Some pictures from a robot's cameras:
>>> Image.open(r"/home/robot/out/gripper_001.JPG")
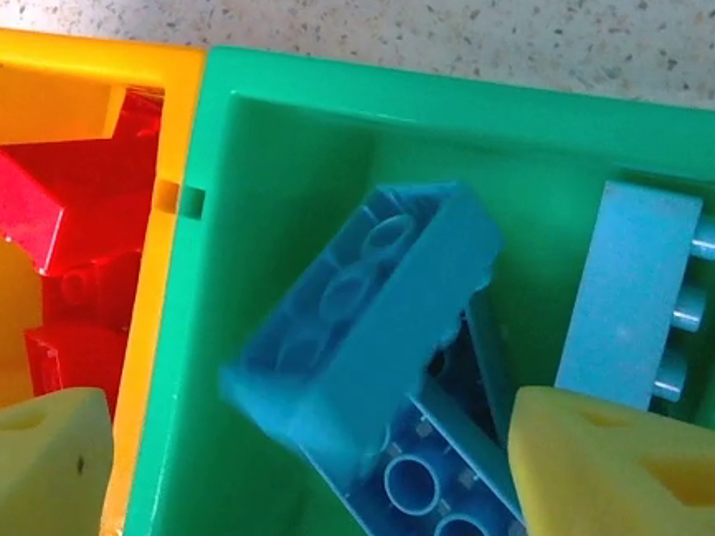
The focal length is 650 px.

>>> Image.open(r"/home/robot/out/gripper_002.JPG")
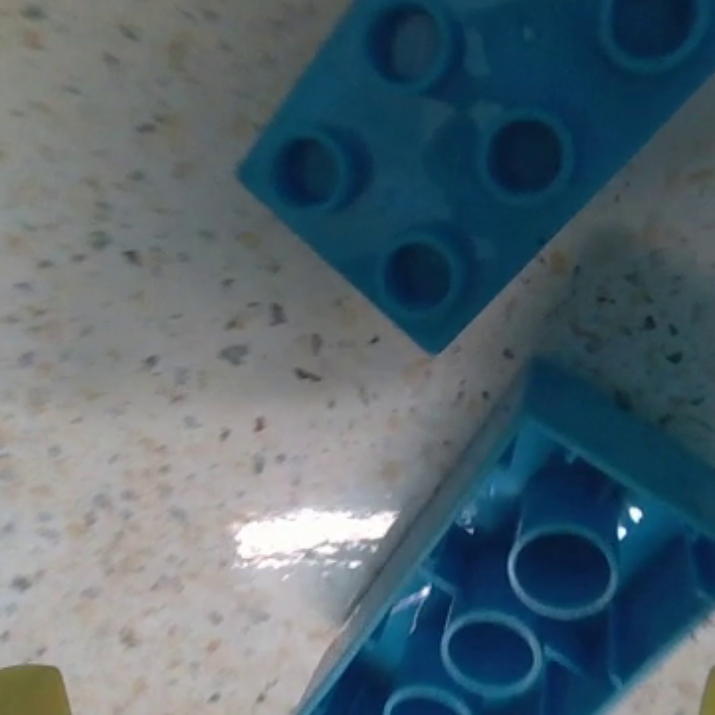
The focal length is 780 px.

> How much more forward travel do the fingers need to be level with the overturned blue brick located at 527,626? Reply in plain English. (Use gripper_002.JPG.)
The overturned blue brick located at 527,626: 0.8 cm.
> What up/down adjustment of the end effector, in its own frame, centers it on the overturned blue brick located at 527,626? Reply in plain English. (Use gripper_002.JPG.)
You need 0.5 cm up.
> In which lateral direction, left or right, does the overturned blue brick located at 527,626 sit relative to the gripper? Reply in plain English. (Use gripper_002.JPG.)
The answer is right.
